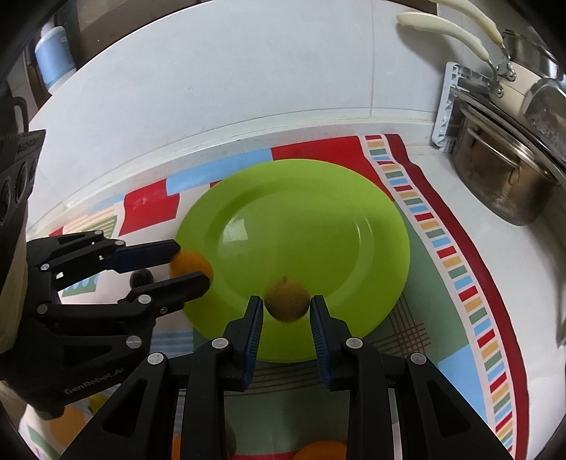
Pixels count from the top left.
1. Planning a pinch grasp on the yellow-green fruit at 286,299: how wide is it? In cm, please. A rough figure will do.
approx. 2 cm
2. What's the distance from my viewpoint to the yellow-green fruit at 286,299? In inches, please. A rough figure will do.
approx. 4 in
